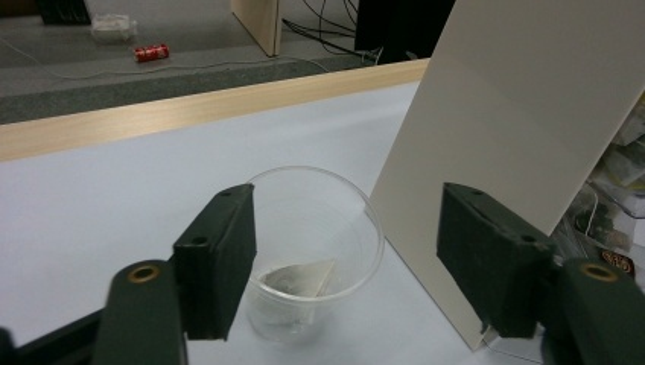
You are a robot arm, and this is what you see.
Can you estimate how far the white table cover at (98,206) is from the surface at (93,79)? 1.402 m.
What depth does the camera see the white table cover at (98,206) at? 0.238 m.
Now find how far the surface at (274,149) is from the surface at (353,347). 0.181 m.
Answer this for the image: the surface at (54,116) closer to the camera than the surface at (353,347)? Nope.
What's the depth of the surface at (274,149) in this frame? 0.309 m.
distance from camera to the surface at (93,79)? 1.329 m.
